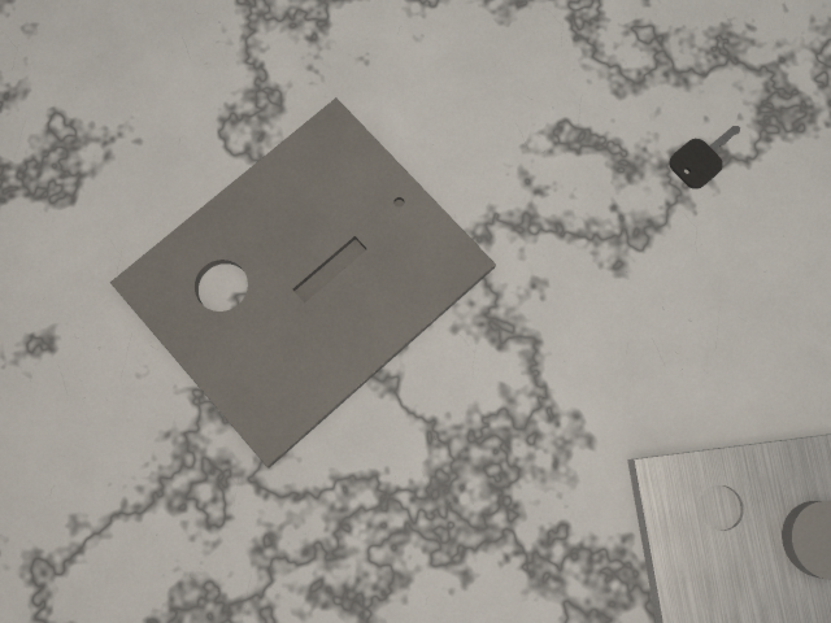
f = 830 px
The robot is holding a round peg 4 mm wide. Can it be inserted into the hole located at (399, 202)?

Yes

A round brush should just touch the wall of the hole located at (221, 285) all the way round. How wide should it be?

32 mm

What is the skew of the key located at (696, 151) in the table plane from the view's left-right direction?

40 degrees

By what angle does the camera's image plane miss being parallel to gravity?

78 degrees

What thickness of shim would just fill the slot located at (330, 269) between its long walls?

11 mm

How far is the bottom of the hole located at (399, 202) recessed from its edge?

5 mm

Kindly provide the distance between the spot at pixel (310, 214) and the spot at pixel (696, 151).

246 mm

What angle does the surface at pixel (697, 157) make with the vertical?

90 degrees

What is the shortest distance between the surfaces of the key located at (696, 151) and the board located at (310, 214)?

131 mm

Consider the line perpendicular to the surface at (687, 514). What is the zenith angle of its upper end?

0 degrees

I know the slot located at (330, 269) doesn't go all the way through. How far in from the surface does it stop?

7 mm

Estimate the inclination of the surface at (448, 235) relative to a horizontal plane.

0 degrees

